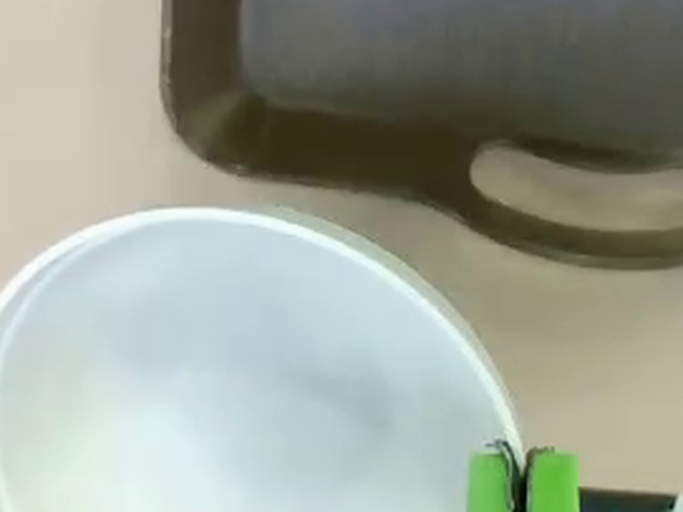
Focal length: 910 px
Along the optical axis, the spot at (23, 13) is offset behind the spot at (384, 341) by 14.7 centimetres.
The z-distance from the camera to the spot at (263, 293) is 17.3 centimetres.
Along the camera's viewing axis, the spot at (457, 253) is 32.5 centimetres out.
Along the camera's viewing axis, the spot at (318, 71) is 30.6 centimetres out.
As far as I can tell, the spot at (490, 129) is 30.5 centimetres from the camera.
Along the camera's viewing axis, the spot at (648, 203) is 29.4 centimetres out.
Measured in 3D, the distance from the spot at (490, 129) to the spot at (318, 71) is 6.1 centimetres.
